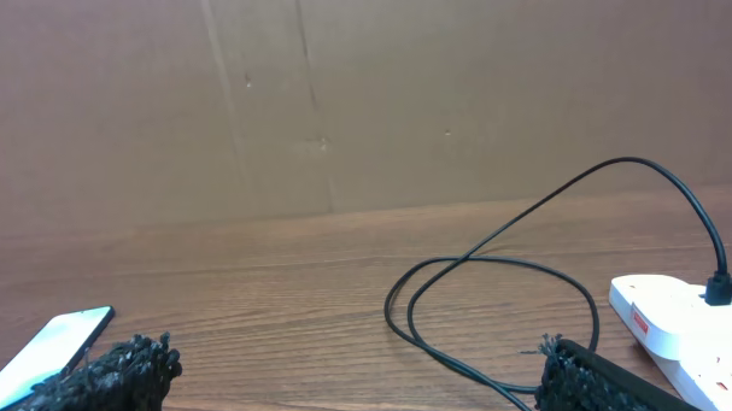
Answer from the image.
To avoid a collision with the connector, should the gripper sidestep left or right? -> left
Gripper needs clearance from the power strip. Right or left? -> left
